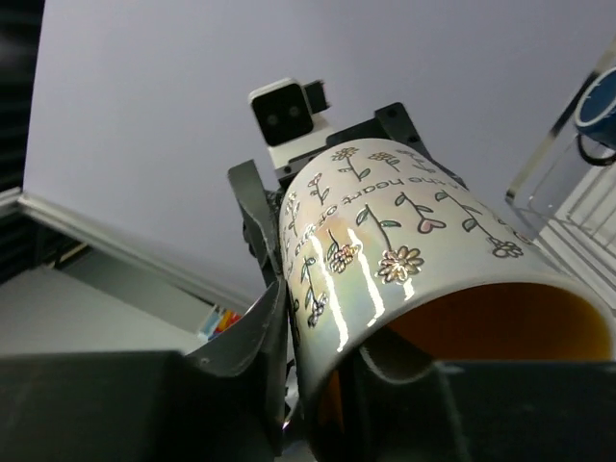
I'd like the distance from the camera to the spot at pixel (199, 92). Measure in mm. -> ~646 mm
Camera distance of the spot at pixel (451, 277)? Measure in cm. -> ~8.7 cm
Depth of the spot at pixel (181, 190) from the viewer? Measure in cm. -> ~73.0 cm
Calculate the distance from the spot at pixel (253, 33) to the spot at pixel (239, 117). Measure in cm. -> ~13.5 cm
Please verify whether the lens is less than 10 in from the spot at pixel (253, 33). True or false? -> false
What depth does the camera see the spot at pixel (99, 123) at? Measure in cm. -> ~69.6 cm
